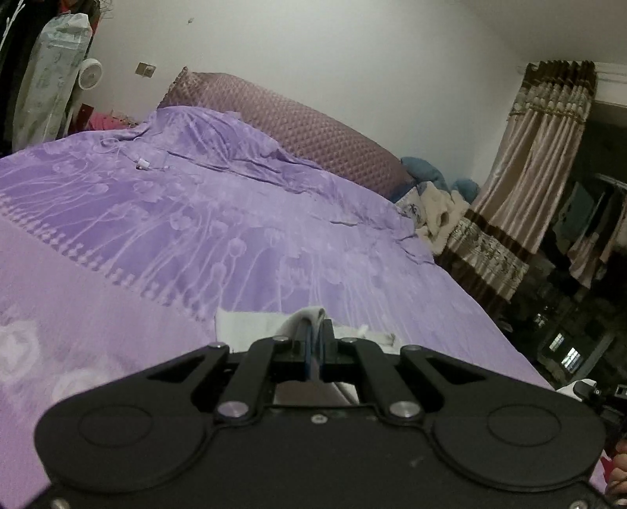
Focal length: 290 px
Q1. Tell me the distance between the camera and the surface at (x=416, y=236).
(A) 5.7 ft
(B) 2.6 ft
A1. (A) 5.7 ft

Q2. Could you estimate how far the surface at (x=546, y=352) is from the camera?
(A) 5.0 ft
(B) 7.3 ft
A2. (B) 7.3 ft

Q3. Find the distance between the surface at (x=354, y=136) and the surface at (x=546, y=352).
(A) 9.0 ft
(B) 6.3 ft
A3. (A) 9.0 ft

